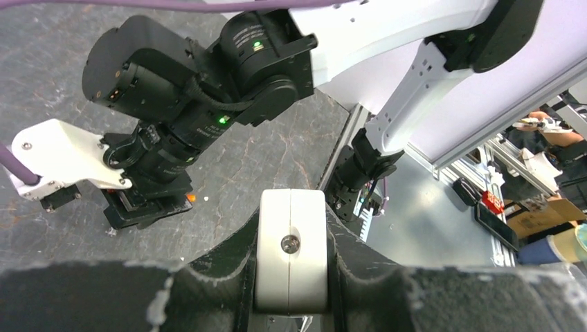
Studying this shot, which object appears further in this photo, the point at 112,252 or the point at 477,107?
the point at 477,107

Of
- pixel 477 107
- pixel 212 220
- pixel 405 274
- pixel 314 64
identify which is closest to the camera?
pixel 405 274

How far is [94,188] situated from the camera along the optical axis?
38.2cm

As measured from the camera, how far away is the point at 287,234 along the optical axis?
0.270ft

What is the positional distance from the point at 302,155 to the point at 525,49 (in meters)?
0.518

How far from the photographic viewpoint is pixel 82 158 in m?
0.230

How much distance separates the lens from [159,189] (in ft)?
0.961

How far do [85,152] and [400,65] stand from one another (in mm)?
705

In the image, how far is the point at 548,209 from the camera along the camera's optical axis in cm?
223.4

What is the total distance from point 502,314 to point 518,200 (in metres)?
1.686

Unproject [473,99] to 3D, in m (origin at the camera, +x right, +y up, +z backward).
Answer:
(0.429, 0.163, -0.722)

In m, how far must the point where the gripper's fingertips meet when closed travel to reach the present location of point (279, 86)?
0.117

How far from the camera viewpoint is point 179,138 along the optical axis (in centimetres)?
26.8

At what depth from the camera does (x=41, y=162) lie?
0.682ft

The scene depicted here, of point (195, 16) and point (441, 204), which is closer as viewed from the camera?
point (195, 16)

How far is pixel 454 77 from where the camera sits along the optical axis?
0.356 metres

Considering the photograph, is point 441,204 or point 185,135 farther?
point 441,204

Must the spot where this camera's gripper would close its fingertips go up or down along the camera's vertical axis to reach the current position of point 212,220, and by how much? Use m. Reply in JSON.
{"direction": "down", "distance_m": 0.061}

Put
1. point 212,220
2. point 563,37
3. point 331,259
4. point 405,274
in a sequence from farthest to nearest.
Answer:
point 563,37, point 212,220, point 331,259, point 405,274

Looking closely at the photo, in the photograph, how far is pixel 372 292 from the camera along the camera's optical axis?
0.042 m

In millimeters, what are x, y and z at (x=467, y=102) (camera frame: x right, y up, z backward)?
(418, 158, -730)

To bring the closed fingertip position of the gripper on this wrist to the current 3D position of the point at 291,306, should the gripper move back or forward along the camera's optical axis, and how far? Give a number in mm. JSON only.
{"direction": "back", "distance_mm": 73}

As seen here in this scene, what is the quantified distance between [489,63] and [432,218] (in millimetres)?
483

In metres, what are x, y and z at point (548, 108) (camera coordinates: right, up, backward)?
(0.655, 0.150, -0.771)

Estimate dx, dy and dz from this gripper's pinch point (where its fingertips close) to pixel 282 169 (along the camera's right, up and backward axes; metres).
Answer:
(-0.028, 0.013, -0.419)

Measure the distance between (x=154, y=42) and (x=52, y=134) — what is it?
0.109m

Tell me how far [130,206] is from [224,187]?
8.60 inches
